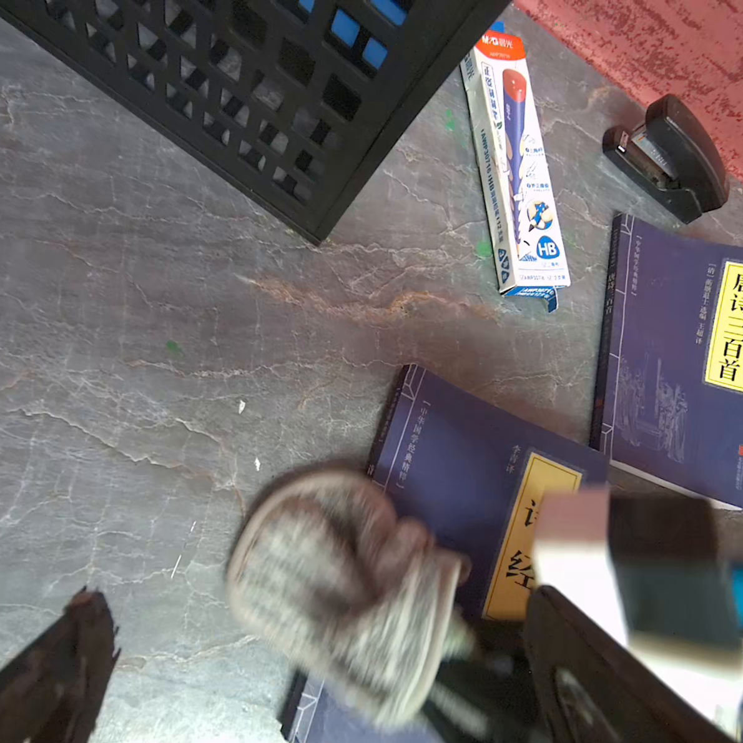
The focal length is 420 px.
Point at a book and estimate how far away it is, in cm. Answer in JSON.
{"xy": [697, 300], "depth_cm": 32.6}
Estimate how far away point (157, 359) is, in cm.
21.1
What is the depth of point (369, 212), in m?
0.266
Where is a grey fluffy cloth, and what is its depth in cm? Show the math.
Location: (343, 581)
Edge pixels: (256, 511), (439, 662)
Apparent size = sqrt((439 - 256)**2 + (662 - 511)**2) = 237 px
True size ~ 9.7 cm
Depth = focal length * true size / apparent size = 420 * 9.7 / 237 = 17.2 cm
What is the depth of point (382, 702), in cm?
16.0
